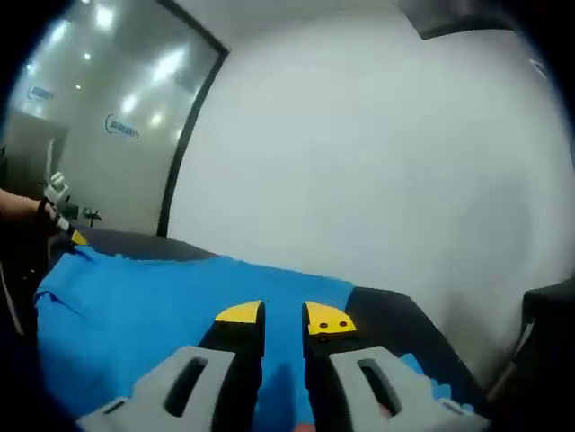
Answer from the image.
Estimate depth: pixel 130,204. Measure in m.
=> 0.816 m.
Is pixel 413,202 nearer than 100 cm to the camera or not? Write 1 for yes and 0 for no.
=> 1
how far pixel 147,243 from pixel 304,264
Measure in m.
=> 0.633 m.
